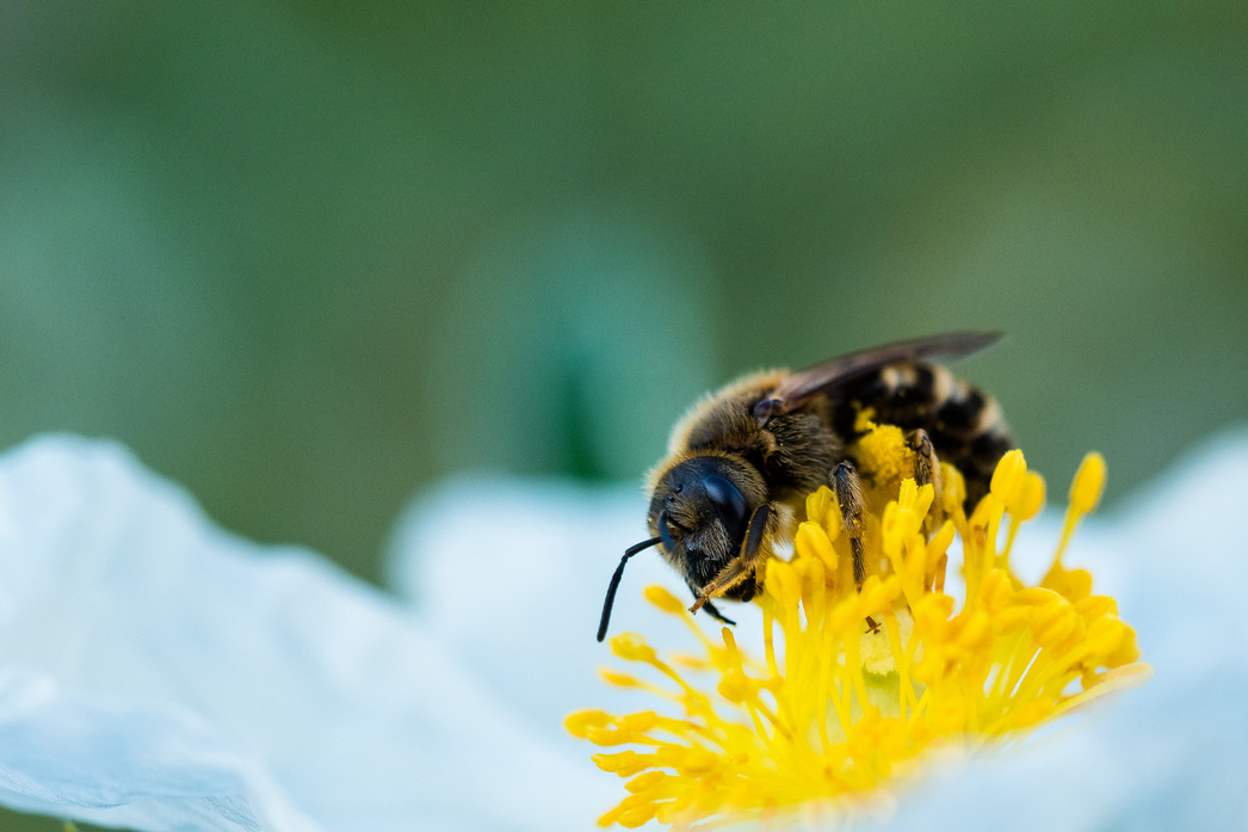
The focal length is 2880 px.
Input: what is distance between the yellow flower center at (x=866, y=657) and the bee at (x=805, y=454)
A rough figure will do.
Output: 7 mm.
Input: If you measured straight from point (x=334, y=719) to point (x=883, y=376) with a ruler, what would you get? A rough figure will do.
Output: 19 mm.
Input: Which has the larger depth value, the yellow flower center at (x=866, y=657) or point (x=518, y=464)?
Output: Point (x=518, y=464).
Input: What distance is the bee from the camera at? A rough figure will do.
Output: 82 mm.
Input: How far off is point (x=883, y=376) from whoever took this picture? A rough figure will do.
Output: 85 mm.
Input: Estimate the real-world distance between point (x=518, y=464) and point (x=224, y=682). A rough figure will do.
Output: 24 mm.
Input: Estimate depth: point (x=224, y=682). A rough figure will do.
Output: 84 mm.
